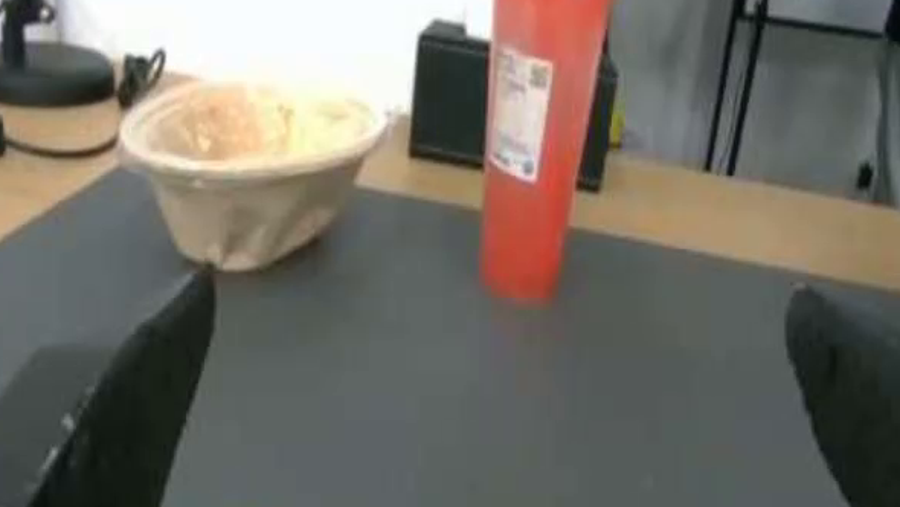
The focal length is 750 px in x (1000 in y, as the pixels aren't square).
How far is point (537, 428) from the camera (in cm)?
38.5
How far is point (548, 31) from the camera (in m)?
0.44
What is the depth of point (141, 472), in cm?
10.2
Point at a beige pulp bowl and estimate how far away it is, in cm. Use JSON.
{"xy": [252, 167], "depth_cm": 42.5}
